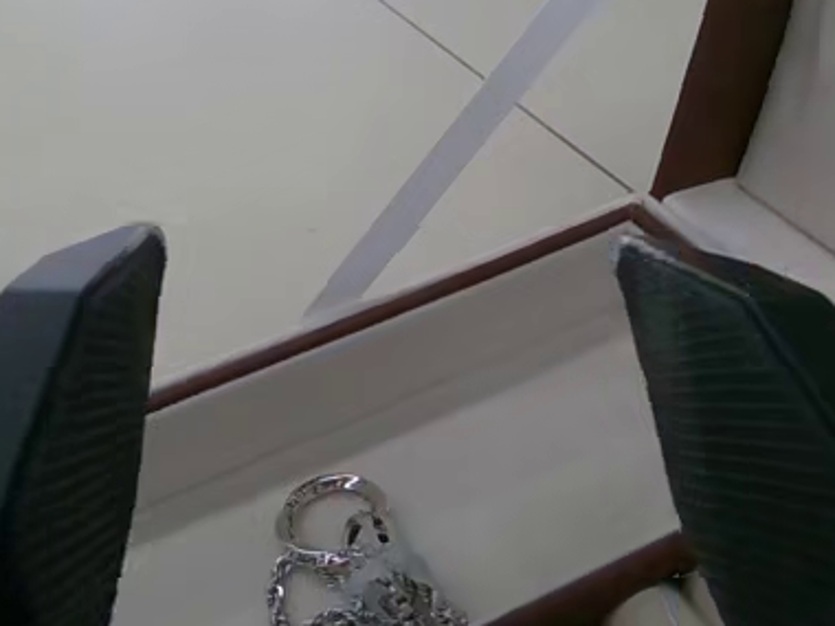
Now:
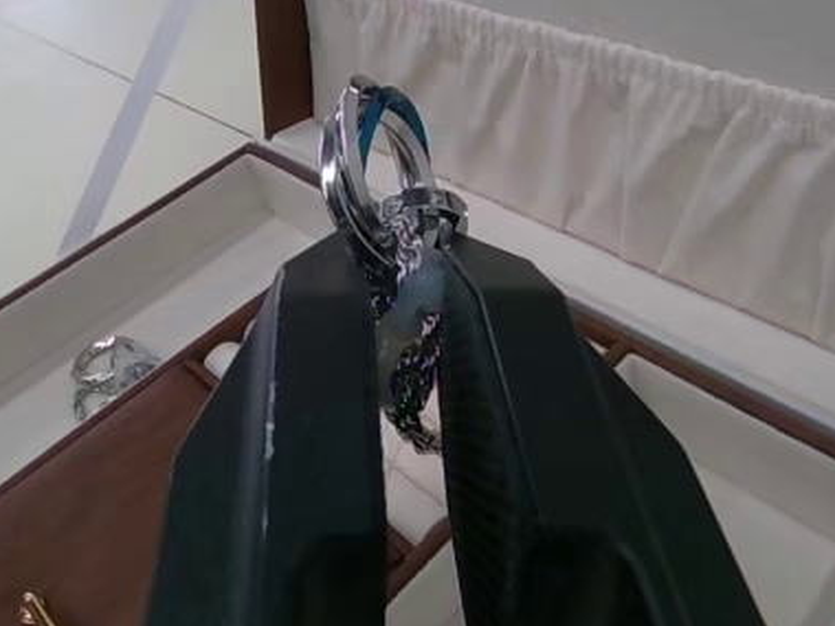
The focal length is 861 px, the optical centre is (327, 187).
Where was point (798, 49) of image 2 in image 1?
out of view
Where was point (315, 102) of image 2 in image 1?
[749, 155]
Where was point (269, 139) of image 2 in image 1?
[659, 200]
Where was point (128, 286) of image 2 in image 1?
[395, 393]
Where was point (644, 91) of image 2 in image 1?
out of view
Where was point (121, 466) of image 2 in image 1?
out of view
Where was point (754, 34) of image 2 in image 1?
out of view
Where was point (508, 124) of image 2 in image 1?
out of view
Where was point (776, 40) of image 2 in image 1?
out of view
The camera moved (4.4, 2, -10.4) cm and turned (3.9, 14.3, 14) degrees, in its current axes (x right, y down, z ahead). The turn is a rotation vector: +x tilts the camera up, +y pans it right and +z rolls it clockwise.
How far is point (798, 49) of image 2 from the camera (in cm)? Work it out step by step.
In image 1: out of view, so can't triangulate
Depth by eye ≈ 18.4 cm
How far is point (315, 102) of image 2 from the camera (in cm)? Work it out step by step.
In image 1: (749, 155)
Lens distortion: small
Corrected for the turn = (749, 155) rotated by (-3.9, -14.3, -14) degrees = (497, 146)
Parallax in x = 497 − 315 = 182 px
Pixels from centre = 497 − 327 = 170 px
Depth = (focal length × move right − pixels from centre × move ahead) ÷ parallax = (861 × 4.4 − 170 × (-10.4)) ÷ 182 = (3788.4 − (-1768)) ÷ 182 = 5556.4 ÷ 182 = 30.5 cm
